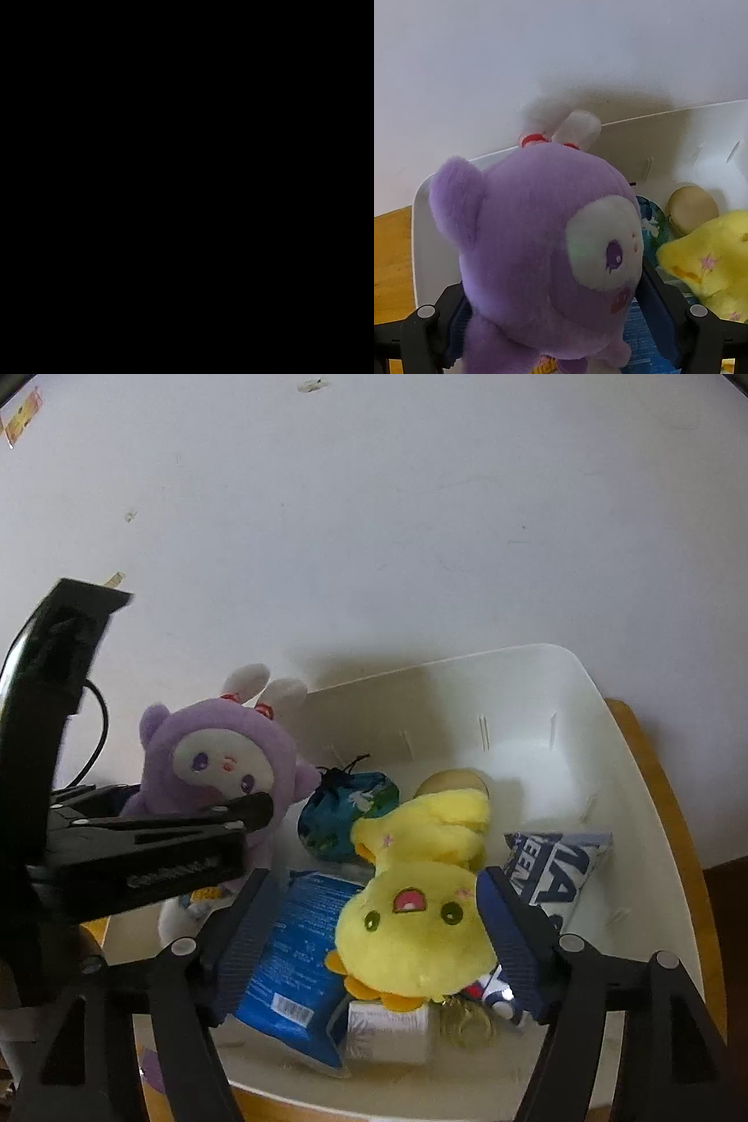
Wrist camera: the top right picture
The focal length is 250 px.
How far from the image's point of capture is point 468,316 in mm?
78

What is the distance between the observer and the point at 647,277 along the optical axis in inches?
3.71

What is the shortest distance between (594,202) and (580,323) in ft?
0.14

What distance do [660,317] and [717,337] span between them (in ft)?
0.08

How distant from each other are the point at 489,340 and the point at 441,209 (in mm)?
46

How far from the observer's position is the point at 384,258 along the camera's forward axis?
0.25 m

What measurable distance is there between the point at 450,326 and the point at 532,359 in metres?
0.03

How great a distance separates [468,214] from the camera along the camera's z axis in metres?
0.07

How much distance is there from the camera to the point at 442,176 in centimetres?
7.1

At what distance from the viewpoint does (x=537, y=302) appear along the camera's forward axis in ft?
0.24

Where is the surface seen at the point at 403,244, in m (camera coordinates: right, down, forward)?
(-0.201, 0.072, 0.263)

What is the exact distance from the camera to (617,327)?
0.09m

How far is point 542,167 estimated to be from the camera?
8.2 cm

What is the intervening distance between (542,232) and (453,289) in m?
0.05

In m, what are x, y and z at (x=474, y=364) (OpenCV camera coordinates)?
(-0.029, 0.060, 0.064)

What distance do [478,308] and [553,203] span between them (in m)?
0.04

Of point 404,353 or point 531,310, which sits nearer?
point 404,353

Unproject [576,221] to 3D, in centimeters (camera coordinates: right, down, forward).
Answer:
(0.5, 1.1, 7.9)

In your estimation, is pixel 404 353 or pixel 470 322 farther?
pixel 470 322

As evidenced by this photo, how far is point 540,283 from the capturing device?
0.07 meters
